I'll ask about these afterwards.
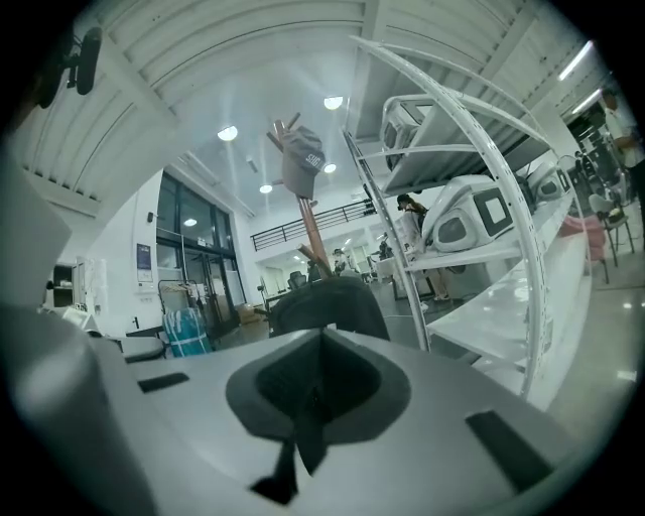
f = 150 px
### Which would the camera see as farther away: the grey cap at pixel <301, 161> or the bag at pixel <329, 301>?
the grey cap

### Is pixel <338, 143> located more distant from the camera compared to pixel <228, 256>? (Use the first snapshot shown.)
no

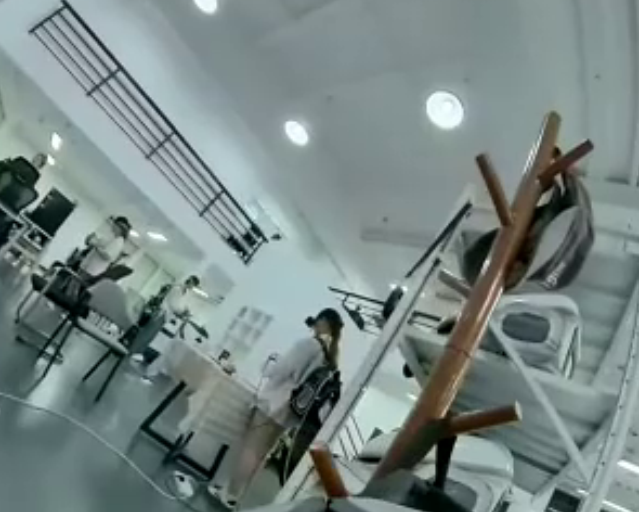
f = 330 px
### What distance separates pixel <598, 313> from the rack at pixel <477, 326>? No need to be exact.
about 94 centimetres

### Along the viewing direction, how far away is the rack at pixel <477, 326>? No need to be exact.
about 32 centimetres

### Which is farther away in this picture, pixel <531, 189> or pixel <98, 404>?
pixel <98, 404>

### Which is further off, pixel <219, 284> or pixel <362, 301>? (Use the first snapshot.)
pixel <219, 284>

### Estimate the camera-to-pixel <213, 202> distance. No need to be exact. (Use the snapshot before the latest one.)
about 459 centimetres

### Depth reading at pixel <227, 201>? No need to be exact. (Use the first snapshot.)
about 505 centimetres

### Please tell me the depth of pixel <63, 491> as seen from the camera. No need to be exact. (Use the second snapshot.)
about 87 centimetres

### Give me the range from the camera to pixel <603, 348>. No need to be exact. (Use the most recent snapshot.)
about 95 centimetres

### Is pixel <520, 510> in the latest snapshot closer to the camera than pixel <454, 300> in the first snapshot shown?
yes

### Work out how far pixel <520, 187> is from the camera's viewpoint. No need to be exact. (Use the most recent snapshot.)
about 43 centimetres

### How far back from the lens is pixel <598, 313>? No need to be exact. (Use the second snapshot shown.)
about 88 centimetres

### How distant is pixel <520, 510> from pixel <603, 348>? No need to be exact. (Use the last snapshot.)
about 83 centimetres

